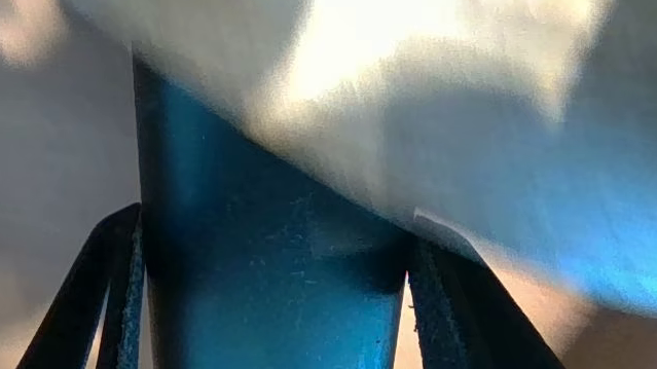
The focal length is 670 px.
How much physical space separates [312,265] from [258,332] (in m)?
0.02

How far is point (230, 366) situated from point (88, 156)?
0.07m

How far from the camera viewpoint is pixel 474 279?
4.58 inches

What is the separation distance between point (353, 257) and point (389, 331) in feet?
0.07

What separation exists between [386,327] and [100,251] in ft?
0.19

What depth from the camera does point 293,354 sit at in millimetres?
122

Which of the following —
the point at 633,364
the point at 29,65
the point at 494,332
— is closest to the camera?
the point at 494,332

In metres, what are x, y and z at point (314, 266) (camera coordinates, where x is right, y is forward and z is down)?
(-0.003, 0.118, 0.014)

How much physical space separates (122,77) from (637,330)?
0.18m

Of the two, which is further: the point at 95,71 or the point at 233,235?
the point at 95,71

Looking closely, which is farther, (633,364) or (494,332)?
(633,364)

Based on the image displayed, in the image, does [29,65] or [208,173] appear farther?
[29,65]

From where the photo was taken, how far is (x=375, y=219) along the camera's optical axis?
12.2cm

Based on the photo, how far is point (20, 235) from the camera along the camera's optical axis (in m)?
0.17

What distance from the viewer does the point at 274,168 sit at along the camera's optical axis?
0.370ft

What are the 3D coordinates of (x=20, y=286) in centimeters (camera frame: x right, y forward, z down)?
(-8.8, 17.8, 2.8)

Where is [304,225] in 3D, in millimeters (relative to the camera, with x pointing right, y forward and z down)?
(-4, 116, 7)

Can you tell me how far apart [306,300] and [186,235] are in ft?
0.08

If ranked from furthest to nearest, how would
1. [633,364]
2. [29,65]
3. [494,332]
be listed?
[633,364] → [29,65] → [494,332]

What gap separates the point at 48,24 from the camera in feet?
0.48

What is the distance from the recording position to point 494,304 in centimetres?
11.1

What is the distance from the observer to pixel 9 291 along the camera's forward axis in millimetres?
178

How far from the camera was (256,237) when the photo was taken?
11.6cm
